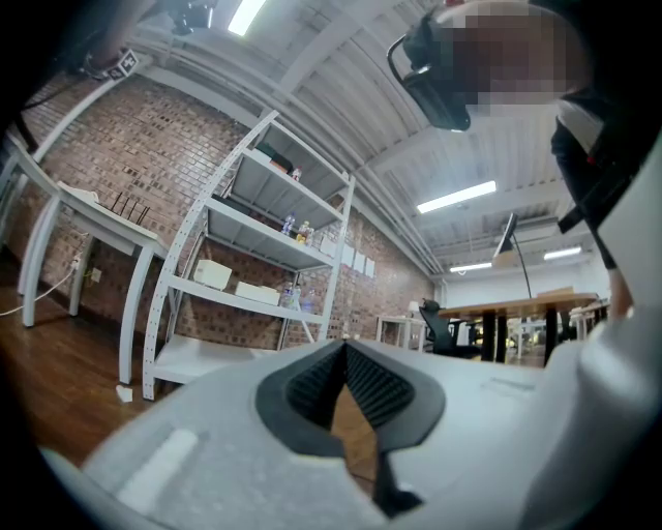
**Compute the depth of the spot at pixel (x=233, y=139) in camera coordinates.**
Roughly 46.3 inches.

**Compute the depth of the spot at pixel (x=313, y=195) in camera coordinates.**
Roughly 40.9 inches.

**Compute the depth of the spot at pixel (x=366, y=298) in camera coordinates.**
Roughly 87.8 inches.

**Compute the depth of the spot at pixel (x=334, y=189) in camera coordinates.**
Roughly 57.6 inches.

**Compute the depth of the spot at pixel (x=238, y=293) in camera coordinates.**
Roughly 30.0 inches.

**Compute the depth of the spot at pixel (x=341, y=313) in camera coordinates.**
Roughly 73.2 inches.

